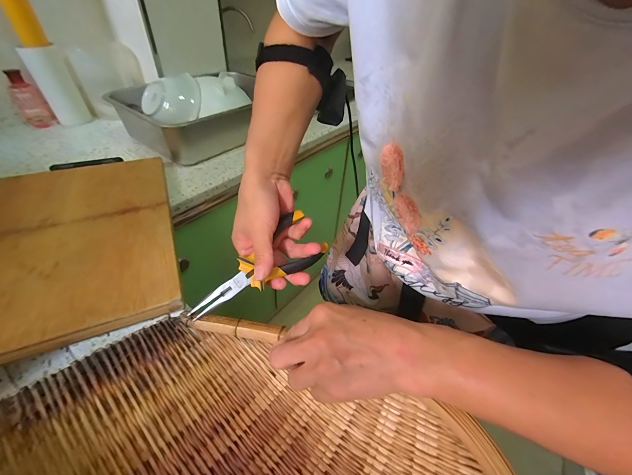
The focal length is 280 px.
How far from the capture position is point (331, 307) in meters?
0.231

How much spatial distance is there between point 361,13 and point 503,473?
1.040ft

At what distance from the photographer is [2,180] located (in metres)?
0.498

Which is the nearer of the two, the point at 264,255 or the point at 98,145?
the point at 264,255

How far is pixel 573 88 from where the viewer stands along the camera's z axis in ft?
0.396

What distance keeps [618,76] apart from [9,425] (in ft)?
1.336

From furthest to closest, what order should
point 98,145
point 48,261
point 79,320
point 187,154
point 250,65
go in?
point 250,65 > point 98,145 > point 187,154 > point 48,261 > point 79,320

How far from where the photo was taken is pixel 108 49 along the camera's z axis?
0.723 m

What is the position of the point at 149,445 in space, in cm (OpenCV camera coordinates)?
(-14.2, 17.7, 23.9)

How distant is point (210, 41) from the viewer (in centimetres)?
86.8

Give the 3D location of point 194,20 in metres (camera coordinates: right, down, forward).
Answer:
(-0.349, -0.624, 0.805)

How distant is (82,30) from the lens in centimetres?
69.3

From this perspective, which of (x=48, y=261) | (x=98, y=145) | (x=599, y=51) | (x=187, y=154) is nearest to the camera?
(x=599, y=51)

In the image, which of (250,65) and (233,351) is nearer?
(233,351)

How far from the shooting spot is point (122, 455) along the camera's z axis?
229mm

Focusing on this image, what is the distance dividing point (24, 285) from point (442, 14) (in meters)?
0.499

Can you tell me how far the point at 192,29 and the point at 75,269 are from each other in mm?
780

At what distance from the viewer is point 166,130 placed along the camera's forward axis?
541 mm

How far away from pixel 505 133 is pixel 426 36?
0.074m

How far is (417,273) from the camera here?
12.21 inches

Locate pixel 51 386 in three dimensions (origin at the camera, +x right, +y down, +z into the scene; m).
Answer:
(-0.210, 0.118, 0.223)

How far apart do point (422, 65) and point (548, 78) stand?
7.6cm
